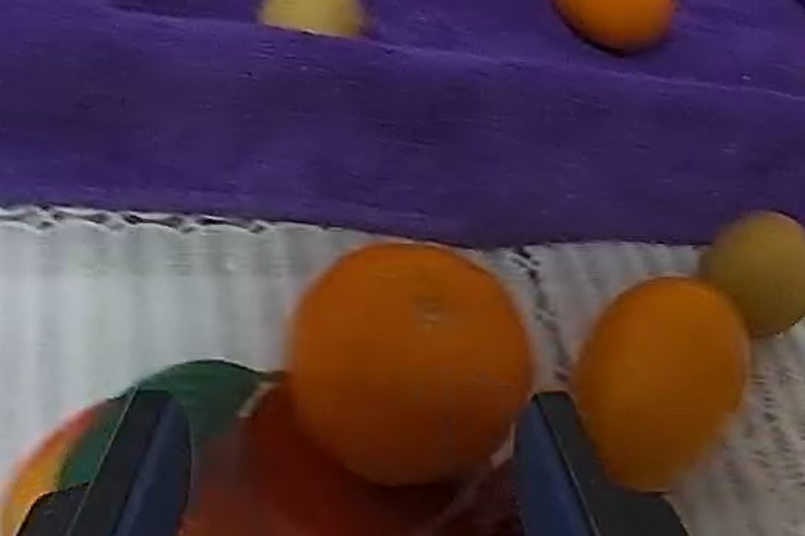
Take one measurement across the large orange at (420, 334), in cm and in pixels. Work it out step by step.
True span ≈ 3.8 cm
Endpoints: (351, 470), (462, 254)
Span in the image = √((462 − 351)² + (470 − 254)²) = 243 px
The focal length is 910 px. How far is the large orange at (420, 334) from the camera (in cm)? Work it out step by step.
Depth = focal length × true span / span in the image = 910 × 3.8 / 243 = 14.2 cm
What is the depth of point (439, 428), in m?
0.132
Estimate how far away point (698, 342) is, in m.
0.147
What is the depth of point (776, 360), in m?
0.185
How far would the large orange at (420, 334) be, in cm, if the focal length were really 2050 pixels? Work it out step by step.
Depth = focal length × true span / span in the image = 2050 × 3.8 / 243 = 32.1 cm
